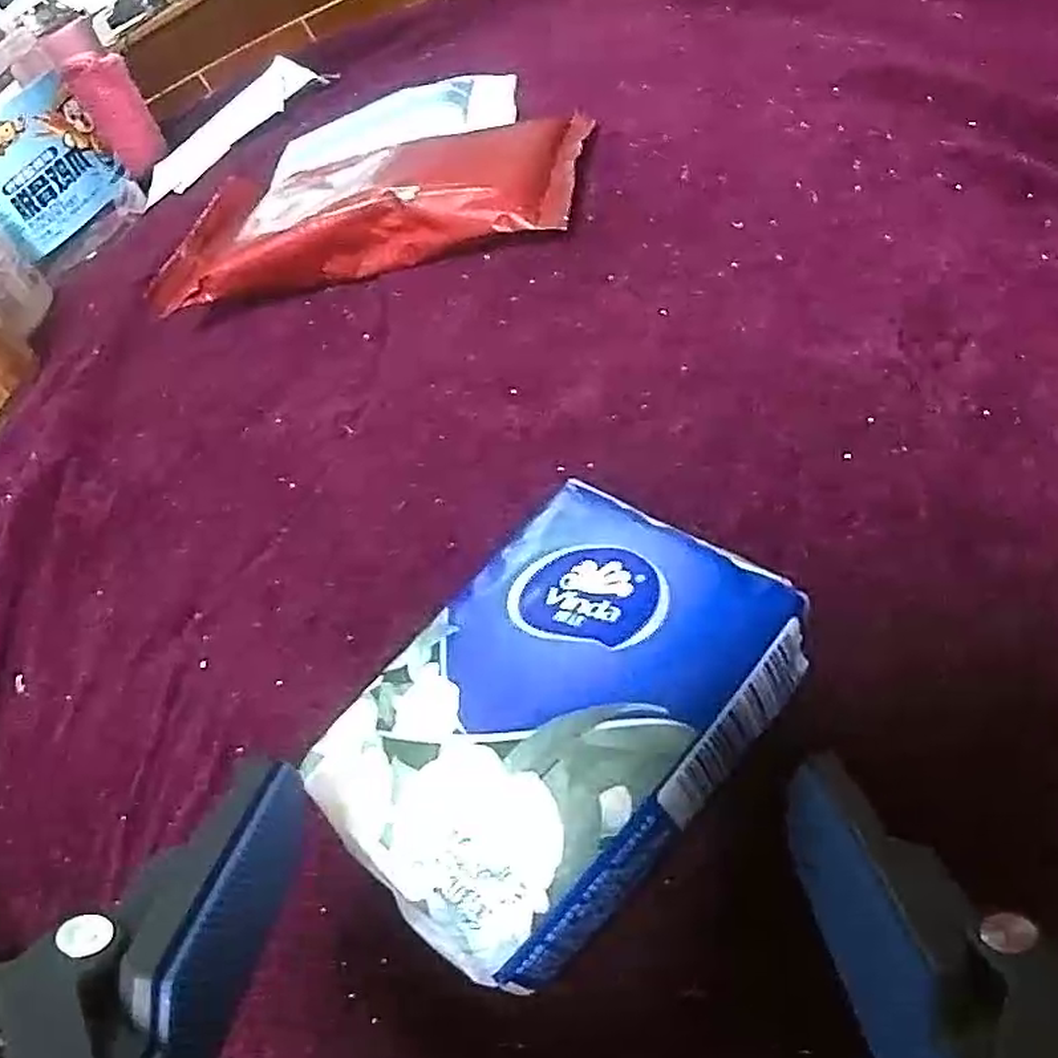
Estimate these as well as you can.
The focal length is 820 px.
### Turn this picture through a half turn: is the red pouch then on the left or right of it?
Right

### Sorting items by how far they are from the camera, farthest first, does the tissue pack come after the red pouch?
Yes

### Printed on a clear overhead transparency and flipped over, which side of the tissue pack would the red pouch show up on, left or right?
Right

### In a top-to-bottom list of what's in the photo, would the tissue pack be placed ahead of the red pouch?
No

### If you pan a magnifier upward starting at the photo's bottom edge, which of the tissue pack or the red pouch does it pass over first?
The tissue pack

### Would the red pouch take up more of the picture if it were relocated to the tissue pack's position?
Yes

